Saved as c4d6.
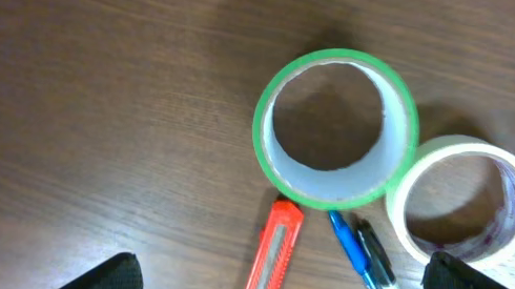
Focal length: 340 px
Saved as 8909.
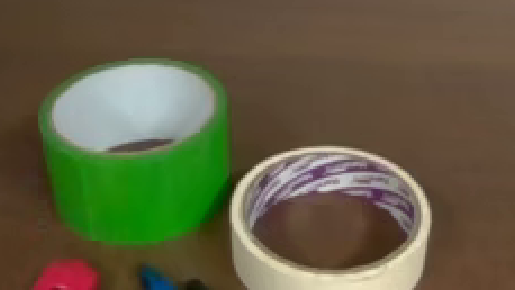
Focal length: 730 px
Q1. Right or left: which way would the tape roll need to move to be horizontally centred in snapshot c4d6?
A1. Left.

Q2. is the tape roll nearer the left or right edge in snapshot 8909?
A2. Left.

